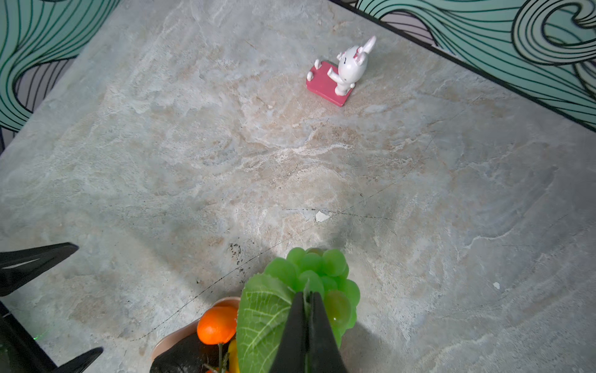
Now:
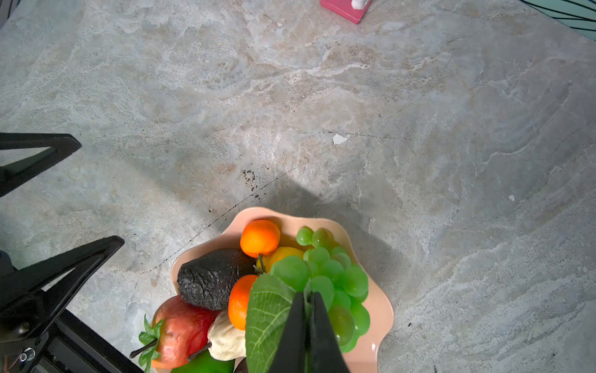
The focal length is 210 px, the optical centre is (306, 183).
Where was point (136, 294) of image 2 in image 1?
[124, 362]
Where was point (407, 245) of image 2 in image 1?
[387, 330]
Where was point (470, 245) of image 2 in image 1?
[452, 334]
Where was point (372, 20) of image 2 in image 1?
[355, 103]
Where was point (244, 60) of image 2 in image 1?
[236, 139]
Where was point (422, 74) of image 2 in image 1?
[403, 155]
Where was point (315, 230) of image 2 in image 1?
hidden
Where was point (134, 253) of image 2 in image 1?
[126, 320]
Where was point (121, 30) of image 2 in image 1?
[133, 110]
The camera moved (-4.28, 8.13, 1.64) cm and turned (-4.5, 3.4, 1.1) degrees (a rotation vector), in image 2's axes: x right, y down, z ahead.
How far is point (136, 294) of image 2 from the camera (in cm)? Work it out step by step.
In image 1: (124, 362)
Lens distortion: small, but non-square pixels can throw off triangulation
Depth by eye ≈ 29.3 cm
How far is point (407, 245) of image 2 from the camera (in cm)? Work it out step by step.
In image 1: (387, 330)
Lens distortion: small, but non-square pixels can throw off triangulation
Depth by eye ≈ 28.6 cm
